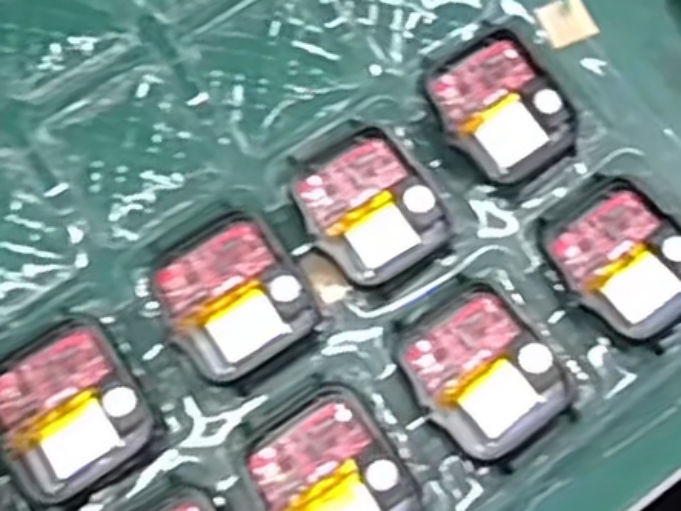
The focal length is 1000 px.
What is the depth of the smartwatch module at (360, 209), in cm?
28.8
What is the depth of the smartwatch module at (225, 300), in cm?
27.8
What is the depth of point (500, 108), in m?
0.293
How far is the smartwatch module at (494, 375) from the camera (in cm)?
27.1
